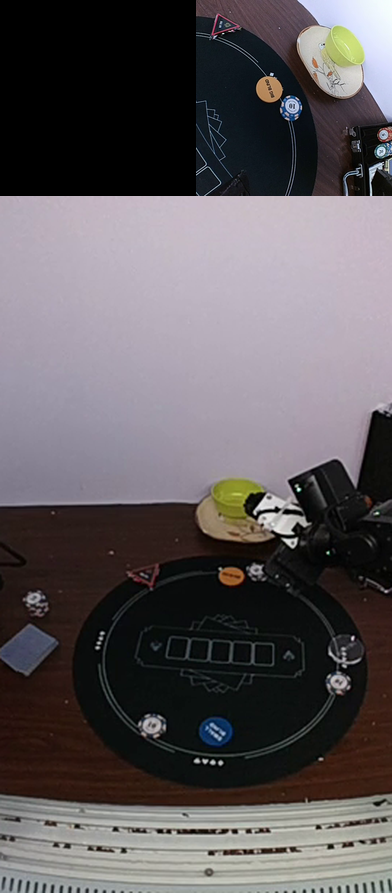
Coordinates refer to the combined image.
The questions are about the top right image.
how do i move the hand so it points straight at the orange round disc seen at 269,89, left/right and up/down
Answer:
74 millimetres to the left / 8 millimetres up
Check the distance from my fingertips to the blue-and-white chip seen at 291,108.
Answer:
180 millimetres
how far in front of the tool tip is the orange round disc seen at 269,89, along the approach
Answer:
177 millimetres
